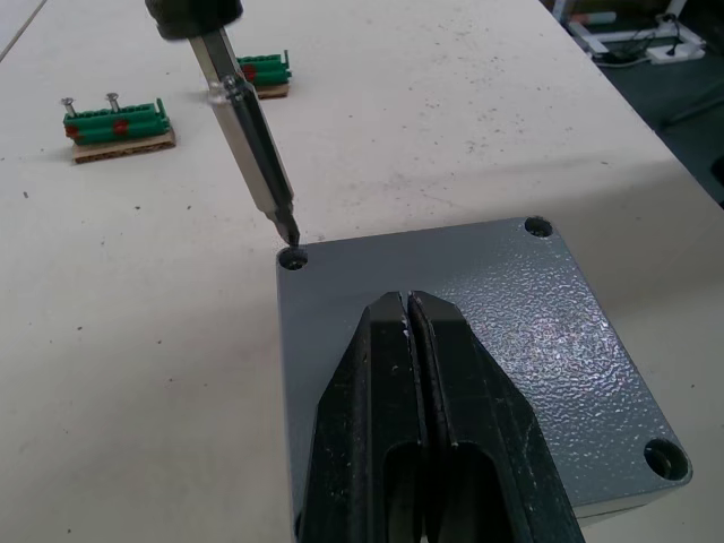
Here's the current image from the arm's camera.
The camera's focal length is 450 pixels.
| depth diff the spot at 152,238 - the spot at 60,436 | 54 millimeters. |
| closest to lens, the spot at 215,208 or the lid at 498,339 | The lid at 498,339. |
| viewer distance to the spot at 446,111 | 267 millimeters. |
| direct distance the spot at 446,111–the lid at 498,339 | 198 millimeters. |
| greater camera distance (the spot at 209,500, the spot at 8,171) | The spot at 8,171. |
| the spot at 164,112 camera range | 238 millimeters. |
